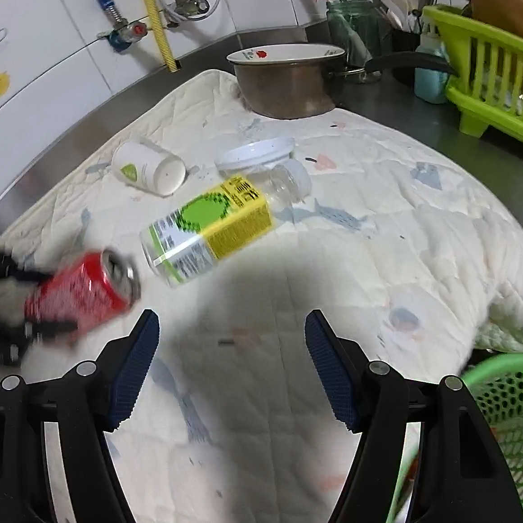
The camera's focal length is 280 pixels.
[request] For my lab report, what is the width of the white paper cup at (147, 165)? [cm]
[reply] 6.2
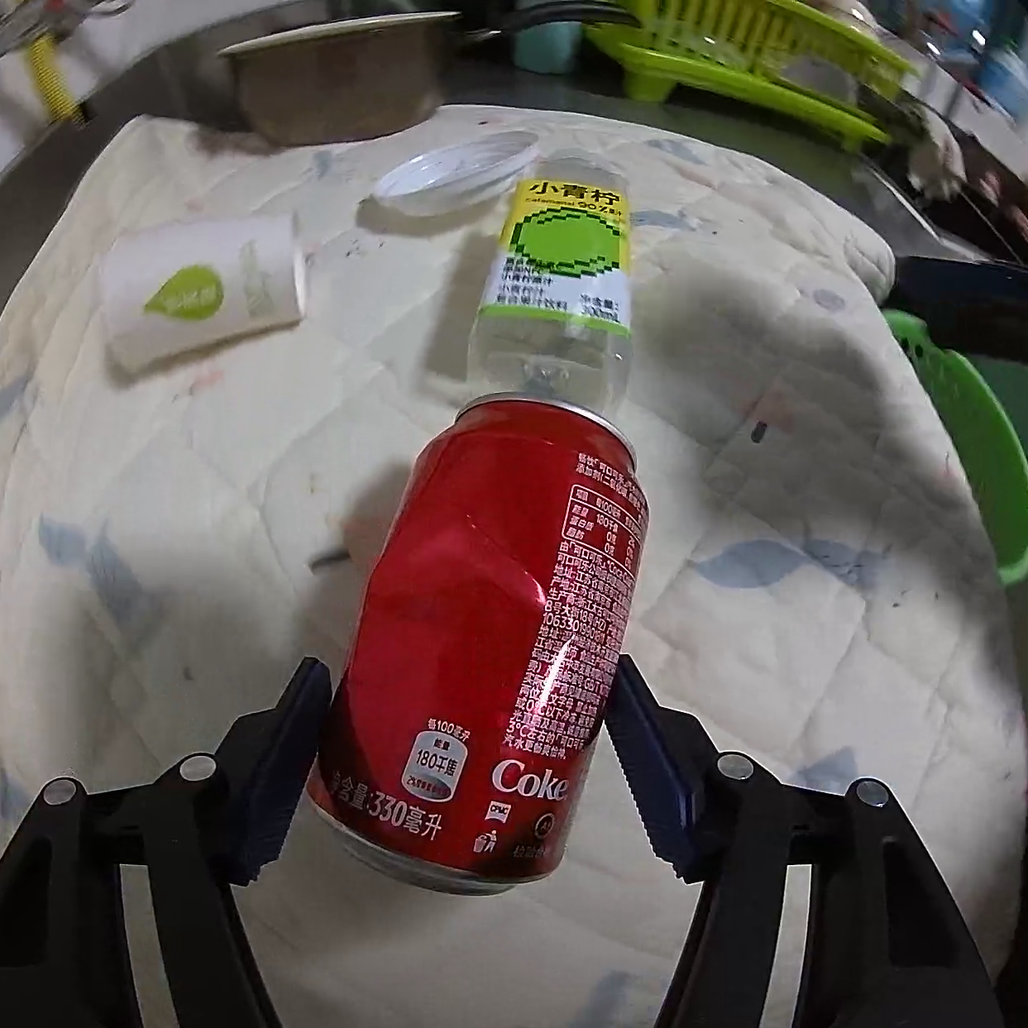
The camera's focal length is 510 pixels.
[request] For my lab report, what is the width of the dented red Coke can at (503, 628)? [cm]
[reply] 5.7
